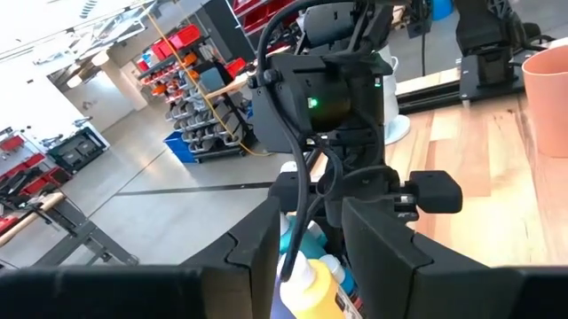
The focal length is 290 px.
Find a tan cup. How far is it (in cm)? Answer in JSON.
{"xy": [545, 66], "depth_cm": 36.1}
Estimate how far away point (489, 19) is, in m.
0.47
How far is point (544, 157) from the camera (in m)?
0.39
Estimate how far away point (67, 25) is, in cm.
478.3
